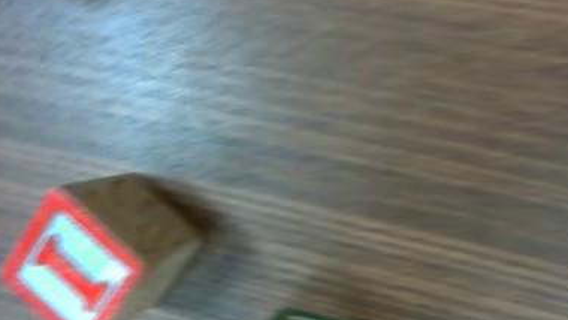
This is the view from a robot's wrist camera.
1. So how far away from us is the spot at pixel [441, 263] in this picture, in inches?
4.7
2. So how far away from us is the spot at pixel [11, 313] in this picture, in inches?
6.4
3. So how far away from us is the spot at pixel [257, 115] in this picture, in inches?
5.2
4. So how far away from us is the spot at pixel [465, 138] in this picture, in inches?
4.6
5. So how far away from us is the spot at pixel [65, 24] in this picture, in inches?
5.8
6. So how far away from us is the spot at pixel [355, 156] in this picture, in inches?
4.9
